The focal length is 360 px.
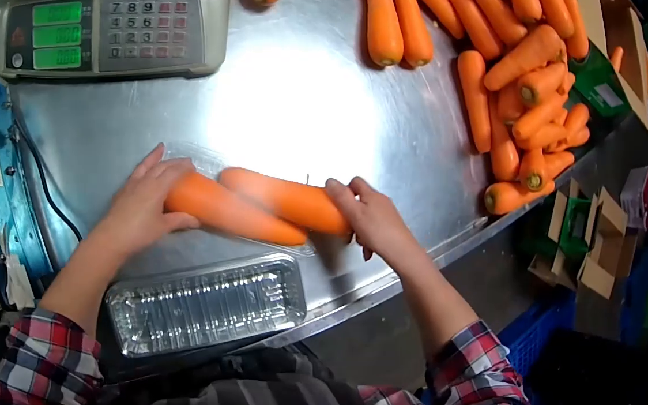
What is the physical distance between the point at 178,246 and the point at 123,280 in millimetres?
87

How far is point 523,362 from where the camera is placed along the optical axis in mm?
1599

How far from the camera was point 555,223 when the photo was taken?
135.6 centimetres

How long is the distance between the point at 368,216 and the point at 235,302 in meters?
0.194

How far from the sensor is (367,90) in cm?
53.8

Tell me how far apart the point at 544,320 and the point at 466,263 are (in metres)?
0.666

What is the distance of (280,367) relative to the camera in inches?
14.47

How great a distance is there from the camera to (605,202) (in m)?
1.283

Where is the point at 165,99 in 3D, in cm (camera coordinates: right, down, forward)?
(-21.1, -13.8, 43.0)

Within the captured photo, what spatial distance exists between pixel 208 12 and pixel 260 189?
0.235m

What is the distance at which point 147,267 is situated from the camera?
0.414 metres

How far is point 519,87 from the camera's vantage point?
1.681 feet

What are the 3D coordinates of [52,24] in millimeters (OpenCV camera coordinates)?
(-333, -220, 304)

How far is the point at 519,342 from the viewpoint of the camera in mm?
1594

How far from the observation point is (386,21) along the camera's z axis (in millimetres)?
505

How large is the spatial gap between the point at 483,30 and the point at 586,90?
51.4cm

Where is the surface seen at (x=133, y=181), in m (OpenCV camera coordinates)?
(-0.206, -0.020, 0.346)

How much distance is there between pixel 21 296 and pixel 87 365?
0.102m
